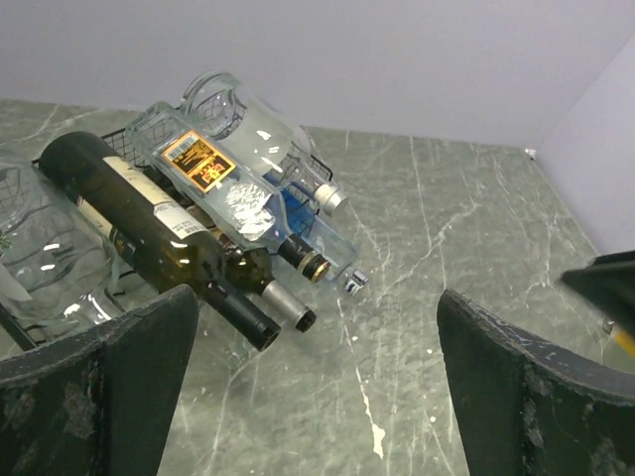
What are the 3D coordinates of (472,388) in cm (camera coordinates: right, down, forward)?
(4.0, 3.9, 10.9)

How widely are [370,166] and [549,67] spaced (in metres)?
0.43

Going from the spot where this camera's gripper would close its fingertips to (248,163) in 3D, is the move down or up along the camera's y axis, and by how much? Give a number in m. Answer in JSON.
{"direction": "up", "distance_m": 0.107}

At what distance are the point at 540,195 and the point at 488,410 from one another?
0.96 meters

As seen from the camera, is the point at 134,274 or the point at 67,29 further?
the point at 67,29

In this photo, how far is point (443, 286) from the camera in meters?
0.69

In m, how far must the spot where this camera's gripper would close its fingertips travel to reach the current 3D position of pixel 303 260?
0.30

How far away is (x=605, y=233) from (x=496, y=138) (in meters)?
0.32

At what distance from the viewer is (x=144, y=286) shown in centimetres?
54.4

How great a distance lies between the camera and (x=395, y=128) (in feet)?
2.98

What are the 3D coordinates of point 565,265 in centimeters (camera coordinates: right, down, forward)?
(47.7, 5.3, 80.1)

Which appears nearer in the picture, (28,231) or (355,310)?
(28,231)

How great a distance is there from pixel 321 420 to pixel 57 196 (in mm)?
366

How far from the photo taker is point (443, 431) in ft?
1.74

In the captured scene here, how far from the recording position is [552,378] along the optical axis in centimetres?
7.0

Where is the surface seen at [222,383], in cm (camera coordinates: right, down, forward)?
(-10.9, 16.9, 50.0)

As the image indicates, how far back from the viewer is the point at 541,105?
94.1cm

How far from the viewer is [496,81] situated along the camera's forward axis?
862 millimetres

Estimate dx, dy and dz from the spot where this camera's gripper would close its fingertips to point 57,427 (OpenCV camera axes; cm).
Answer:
(-4.4, 1.4, -7.6)

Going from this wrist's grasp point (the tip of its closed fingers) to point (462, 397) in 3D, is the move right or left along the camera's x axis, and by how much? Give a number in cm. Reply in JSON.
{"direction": "right", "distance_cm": 4.1}

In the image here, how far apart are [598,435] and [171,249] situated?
373 millimetres

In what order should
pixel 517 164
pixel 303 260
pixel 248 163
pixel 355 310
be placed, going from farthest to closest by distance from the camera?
pixel 517 164
pixel 355 310
pixel 248 163
pixel 303 260

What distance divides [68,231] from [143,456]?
321 millimetres

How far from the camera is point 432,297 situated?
0.67 metres

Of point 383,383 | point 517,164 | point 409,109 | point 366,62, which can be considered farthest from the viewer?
point 517,164

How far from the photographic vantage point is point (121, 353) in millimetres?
95

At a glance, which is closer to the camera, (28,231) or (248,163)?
(28,231)
